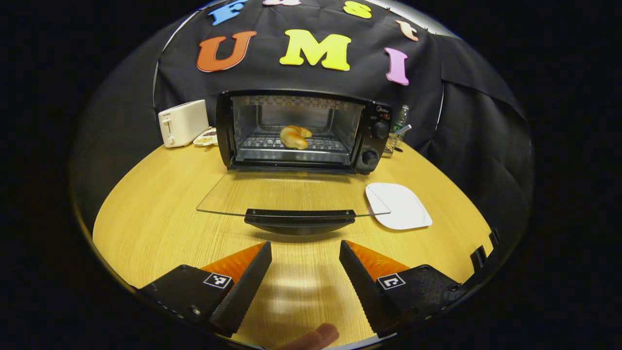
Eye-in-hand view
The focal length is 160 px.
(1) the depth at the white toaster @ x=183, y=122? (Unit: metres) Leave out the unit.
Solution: 0.342
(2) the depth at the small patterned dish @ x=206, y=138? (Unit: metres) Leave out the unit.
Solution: 0.407
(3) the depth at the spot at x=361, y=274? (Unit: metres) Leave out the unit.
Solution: 0.084
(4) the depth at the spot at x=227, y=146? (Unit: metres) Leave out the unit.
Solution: 0.267
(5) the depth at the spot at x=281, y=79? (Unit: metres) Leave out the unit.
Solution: 0.558
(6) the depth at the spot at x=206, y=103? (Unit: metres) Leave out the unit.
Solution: 0.549
